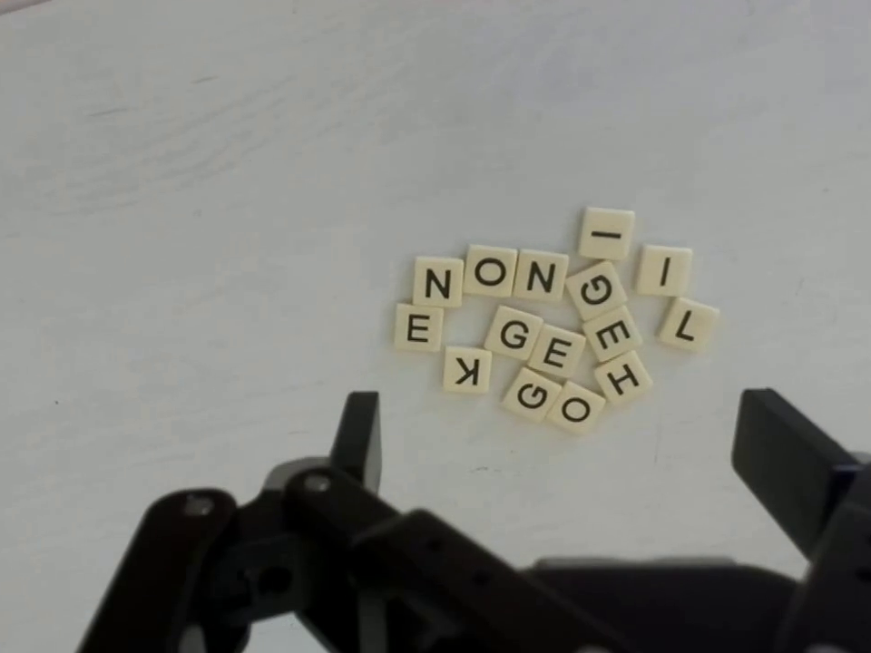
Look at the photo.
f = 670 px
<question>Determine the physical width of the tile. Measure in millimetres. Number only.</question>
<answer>19</answer>
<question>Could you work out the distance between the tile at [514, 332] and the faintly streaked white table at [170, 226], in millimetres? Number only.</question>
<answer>138</answer>
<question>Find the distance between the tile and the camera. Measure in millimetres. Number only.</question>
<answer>262</answer>
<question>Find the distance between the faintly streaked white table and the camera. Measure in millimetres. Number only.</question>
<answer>253</answer>
